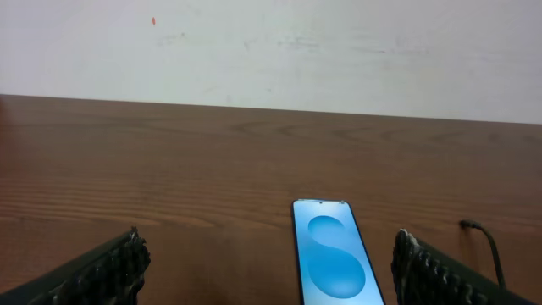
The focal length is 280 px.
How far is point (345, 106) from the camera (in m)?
0.62
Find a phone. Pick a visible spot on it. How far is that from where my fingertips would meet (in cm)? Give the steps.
Where the fingertips would meet: pixel (270, 250), depth: about 9.5 cm
Phone: pixel (337, 280), depth: about 26.3 cm
Forward = object depth - fingertip depth = 26.3 - 9.5 = 16.8 cm
Right of the fingertips: about 6.2 cm
Down from the fingertips: about 8.8 cm
Straight-line distance = sqrt(forward^2 + right^2 + down^2) = sqrt(16.8^2 + 6.2^2 + 8.8^2) = 20.0 cm
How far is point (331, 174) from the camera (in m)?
0.42
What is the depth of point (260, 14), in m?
0.52
